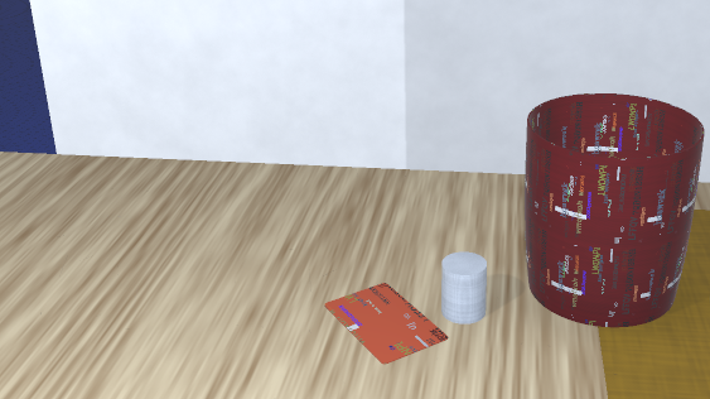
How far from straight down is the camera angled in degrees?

63

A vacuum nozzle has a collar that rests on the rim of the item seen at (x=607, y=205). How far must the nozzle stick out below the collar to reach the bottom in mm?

130

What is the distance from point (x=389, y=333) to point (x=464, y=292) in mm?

60

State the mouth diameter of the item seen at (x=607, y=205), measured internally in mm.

119

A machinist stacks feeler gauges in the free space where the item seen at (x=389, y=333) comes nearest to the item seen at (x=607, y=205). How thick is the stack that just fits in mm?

80

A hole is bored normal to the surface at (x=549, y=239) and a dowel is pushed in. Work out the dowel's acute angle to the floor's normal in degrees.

88

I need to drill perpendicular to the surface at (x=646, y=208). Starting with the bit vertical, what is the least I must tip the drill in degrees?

89

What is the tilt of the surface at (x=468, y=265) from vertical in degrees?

90

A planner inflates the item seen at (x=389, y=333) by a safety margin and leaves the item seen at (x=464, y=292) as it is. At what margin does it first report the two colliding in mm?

12

